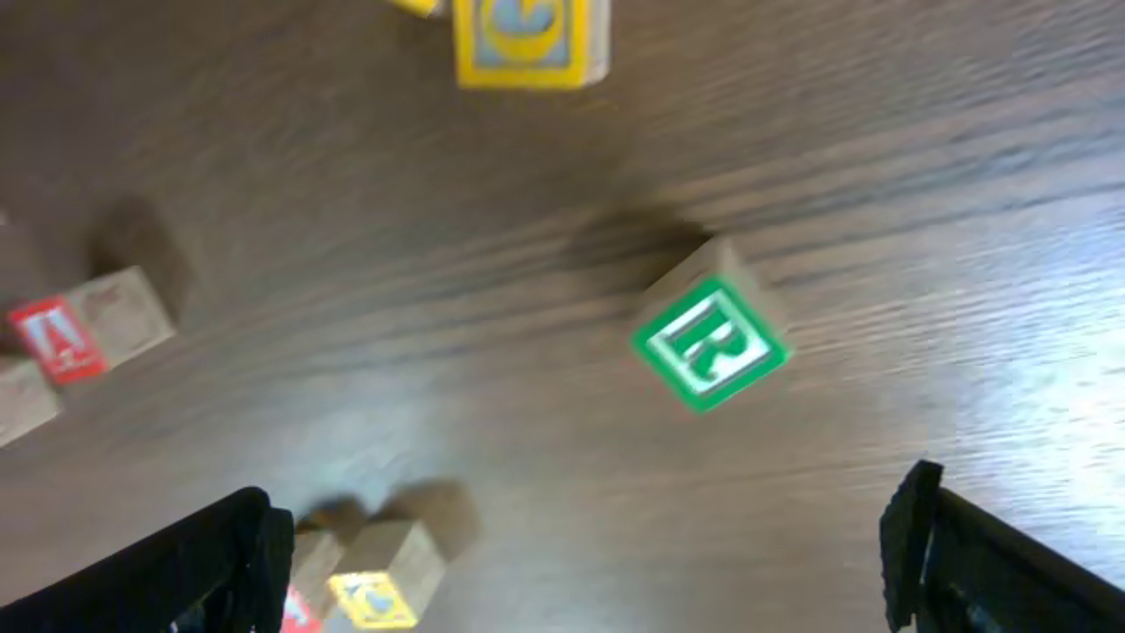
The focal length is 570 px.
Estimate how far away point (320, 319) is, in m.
0.211
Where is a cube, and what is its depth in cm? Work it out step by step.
Position in the image: (384, 581)
Edge pixels: (347, 552), (429, 599)
Size in pixels = √((429 − 347)² + (599 − 552)²) = 95 px
True size ≈ 3.9 cm
Distance from the camera = focal length × true size / size in pixels = 570 × 3.9 / 95 = 23.4 cm
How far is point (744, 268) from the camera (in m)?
0.163
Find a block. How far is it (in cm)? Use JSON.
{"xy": [709, 343], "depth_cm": 14.6}
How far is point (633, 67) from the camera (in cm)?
15.1
